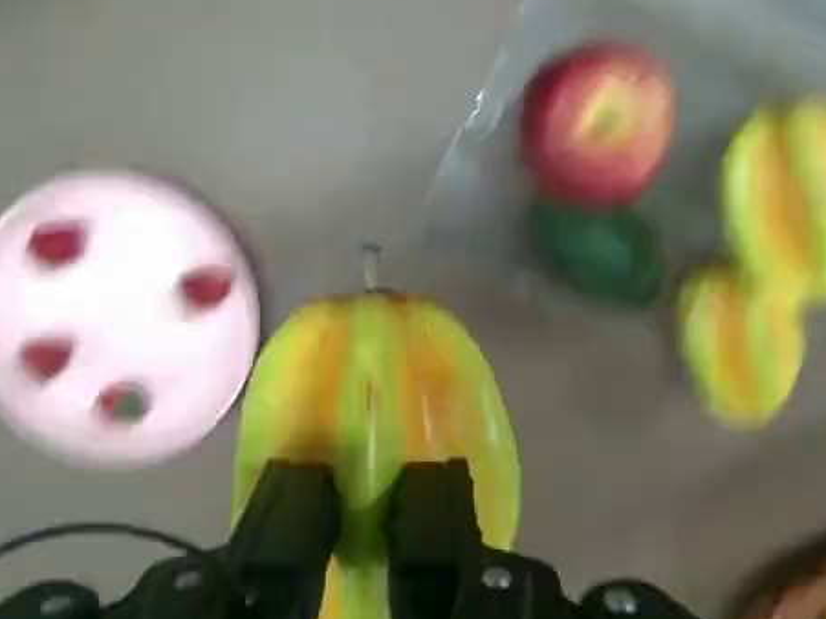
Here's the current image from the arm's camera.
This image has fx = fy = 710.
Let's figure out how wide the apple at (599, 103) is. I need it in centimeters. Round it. about 7 centimeters
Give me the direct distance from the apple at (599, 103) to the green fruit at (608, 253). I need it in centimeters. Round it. about 12 centimeters
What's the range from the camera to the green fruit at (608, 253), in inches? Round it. about 16 inches
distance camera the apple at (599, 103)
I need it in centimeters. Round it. about 32 centimeters
